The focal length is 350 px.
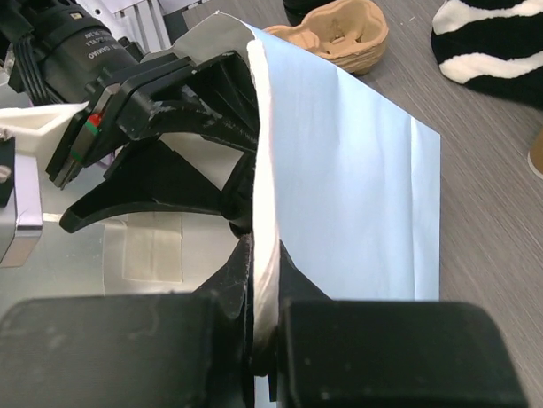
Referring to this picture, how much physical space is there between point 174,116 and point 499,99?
1.517 feet

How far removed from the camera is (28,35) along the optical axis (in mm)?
174

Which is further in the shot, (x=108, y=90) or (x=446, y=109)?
(x=446, y=109)

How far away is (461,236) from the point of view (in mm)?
399

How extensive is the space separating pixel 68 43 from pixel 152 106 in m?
0.08

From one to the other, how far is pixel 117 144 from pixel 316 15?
39.9cm

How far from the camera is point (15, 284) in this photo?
49.9 centimetres

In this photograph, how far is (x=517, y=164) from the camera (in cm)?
41.6

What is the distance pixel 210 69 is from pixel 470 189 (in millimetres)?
359

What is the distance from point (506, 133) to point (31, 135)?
495 millimetres

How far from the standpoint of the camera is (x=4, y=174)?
0.13m

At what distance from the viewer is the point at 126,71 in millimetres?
174

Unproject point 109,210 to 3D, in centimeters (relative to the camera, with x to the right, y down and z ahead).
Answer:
(-10.2, 0.4, 21.7)

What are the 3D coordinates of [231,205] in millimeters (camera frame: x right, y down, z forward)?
(-31, 1, 270)

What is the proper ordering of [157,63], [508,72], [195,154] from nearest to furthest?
[157,63], [195,154], [508,72]

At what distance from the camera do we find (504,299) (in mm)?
366

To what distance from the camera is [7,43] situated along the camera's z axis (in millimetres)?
179

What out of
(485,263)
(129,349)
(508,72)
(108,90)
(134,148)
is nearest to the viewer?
(129,349)

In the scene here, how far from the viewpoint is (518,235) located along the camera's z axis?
38.7 centimetres

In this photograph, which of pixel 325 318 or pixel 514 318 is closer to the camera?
pixel 325 318

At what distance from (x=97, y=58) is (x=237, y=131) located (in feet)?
0.27

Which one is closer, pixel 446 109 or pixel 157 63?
pixel 157 63

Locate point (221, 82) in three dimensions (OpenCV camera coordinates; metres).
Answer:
(-0.029, -0.072, 0.203)
